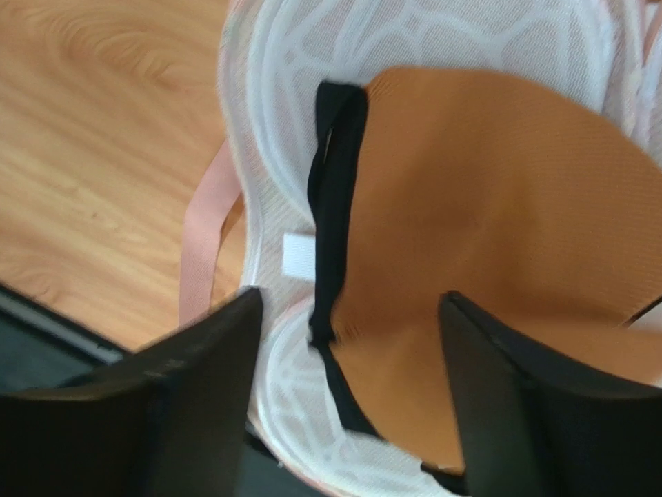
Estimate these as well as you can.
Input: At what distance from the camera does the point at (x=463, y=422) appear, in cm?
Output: 11.5 cm
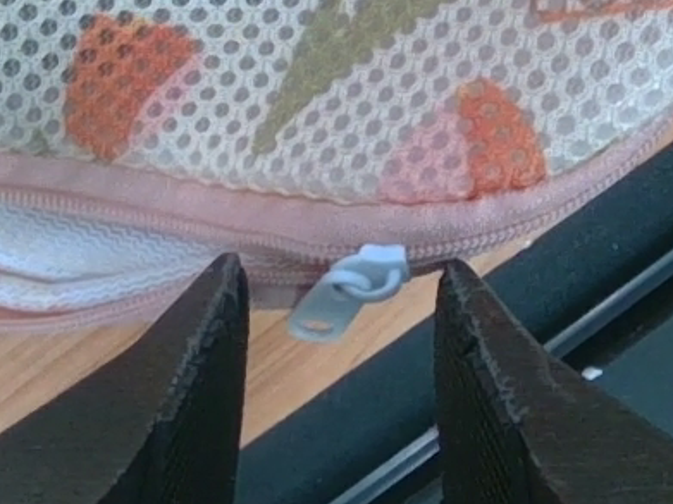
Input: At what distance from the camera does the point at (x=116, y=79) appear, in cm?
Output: 13.6 cm
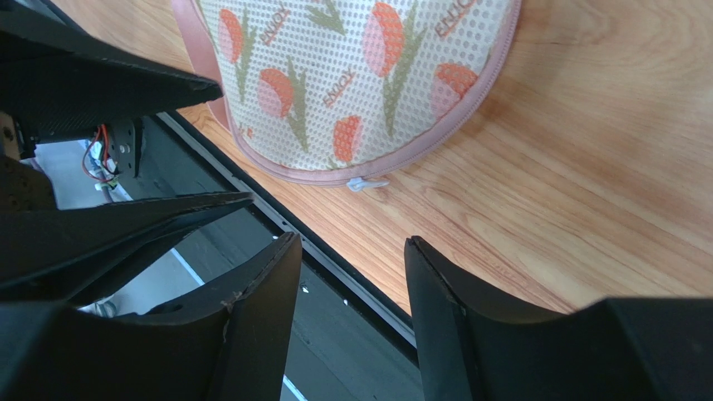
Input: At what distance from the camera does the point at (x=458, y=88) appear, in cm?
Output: 13.3 cm
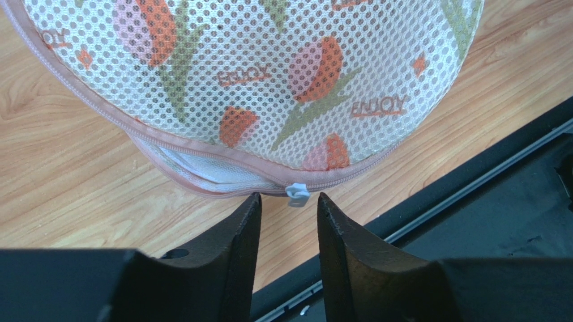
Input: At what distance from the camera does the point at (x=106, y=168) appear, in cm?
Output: 17.5 cm
